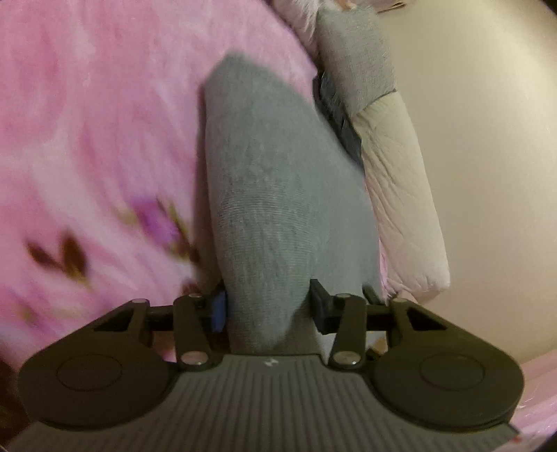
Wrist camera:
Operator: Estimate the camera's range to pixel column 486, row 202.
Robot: 38.2 inches
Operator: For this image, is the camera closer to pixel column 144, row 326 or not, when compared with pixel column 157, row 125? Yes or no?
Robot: yes
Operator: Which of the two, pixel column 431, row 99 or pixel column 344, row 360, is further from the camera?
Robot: pixel column 431, row 99
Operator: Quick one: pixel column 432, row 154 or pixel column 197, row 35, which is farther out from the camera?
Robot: pixel column 432, row 154
